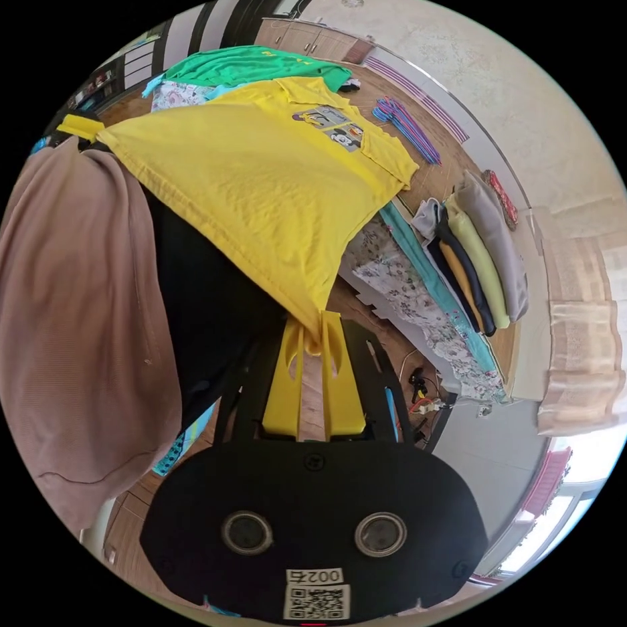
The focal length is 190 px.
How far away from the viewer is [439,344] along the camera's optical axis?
65.6 centimetres

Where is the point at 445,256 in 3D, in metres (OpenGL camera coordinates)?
(0.289, 0.126, -0.343)

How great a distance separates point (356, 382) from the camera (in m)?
0.07

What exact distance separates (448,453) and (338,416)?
4.919ft

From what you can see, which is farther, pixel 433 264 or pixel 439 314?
pixel 439 314

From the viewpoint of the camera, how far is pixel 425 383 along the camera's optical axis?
3.384 feet

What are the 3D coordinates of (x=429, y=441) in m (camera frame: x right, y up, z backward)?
(0.841, -0.923, -1.010)

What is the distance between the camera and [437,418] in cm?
107.0

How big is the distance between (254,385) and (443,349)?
0.82 m

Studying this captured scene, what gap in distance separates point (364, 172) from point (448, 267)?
0.28 meters

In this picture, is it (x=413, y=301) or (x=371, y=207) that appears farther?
(x=413, y=301)

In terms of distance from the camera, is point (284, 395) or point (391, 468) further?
point (284, 395)

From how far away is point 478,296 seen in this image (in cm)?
34.3

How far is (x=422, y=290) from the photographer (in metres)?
0.50

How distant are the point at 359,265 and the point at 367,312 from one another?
0.40 m

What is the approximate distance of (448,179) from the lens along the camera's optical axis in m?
0.56

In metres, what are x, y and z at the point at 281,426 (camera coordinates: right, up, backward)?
(-0.011, -0.039, -0.058)

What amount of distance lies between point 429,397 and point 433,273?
1024mm

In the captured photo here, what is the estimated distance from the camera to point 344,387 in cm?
7.2

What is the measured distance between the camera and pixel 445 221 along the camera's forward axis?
306 mm

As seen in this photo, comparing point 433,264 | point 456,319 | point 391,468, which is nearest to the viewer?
point 391,468

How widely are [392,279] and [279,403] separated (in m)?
0.58

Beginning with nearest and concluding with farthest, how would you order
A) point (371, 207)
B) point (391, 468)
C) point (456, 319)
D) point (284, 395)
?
point (391, 468) < point (284, 395) < point (371, 207) < point (456, 319)
